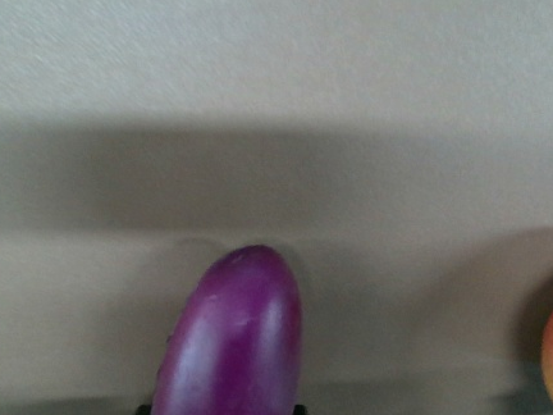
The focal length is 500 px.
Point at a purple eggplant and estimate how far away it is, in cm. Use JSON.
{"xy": [231, 365], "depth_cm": 12.2}
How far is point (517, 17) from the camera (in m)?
0.141
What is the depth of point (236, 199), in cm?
14.3
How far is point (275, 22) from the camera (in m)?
0.131
